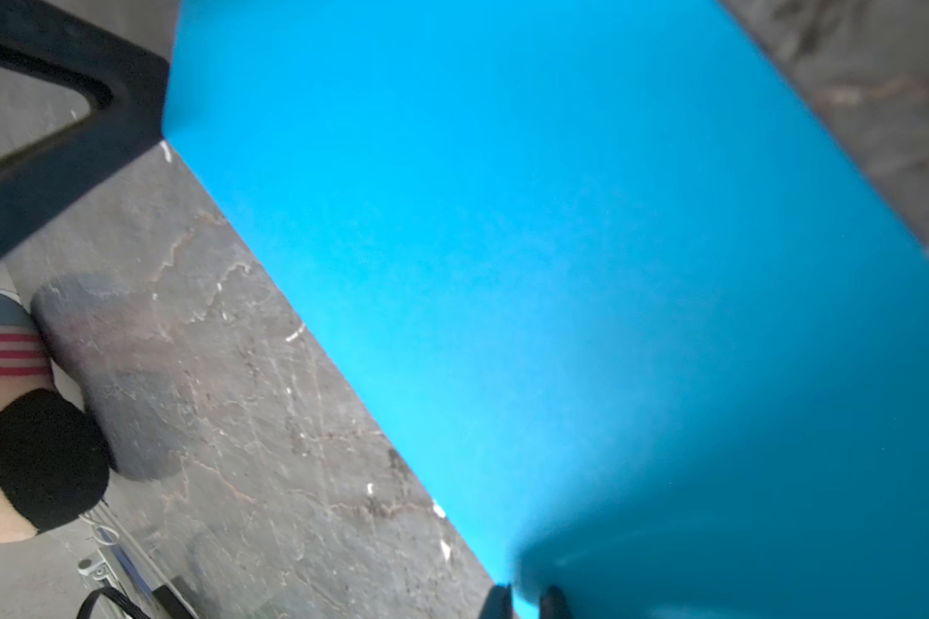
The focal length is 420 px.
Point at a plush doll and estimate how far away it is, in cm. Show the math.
Pixel: (30, 449)
Edge pixels: (31, 318), (31, 536)
Apparent size = 536 − 318 = 218 px
Real size ≈ 15.3 cm
Distance = focal length × real size ÷ apparent size = 420 × 15.3 ÷ 218 = 29.5 cm
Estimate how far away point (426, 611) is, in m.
0.129
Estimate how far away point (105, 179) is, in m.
0.101
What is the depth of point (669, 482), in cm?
6.9
